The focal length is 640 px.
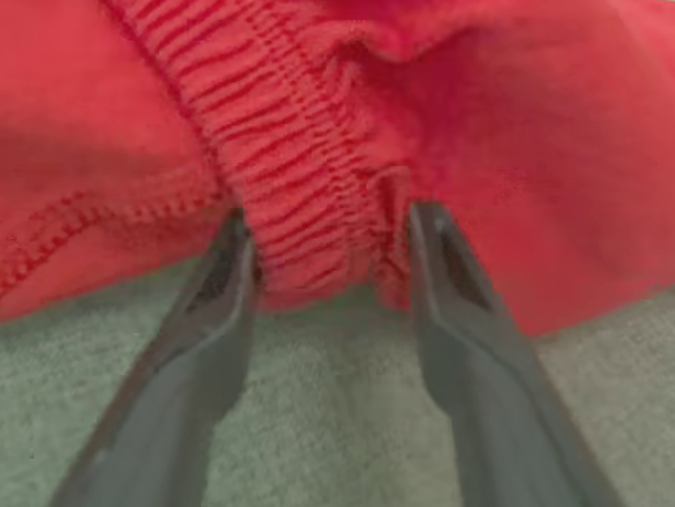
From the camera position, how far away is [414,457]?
115mm

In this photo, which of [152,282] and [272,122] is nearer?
[272,122]

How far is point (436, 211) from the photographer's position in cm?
10.8

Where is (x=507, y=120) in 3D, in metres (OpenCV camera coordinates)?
(0.031, -0.025, 0.115)

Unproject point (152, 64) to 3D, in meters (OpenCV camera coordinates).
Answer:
(-0.030, -0.031, 0.100)

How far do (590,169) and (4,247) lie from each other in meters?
0.106

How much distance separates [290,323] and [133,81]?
5.3 centimetres

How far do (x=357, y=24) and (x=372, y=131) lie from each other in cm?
1.9

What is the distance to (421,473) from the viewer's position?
4.49 inches

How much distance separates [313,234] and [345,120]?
0.020 meters

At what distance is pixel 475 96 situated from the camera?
0.113 m

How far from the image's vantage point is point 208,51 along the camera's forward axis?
0.317 feet

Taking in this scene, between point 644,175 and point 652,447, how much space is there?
0.180 feet

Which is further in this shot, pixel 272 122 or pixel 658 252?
pixel 658 252

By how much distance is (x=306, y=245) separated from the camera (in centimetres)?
10.6

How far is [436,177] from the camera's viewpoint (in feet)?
0.397

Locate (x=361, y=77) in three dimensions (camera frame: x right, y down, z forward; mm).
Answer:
(4, -31, 108)

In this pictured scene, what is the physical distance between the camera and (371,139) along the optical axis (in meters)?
0.110

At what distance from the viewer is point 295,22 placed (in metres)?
0.101
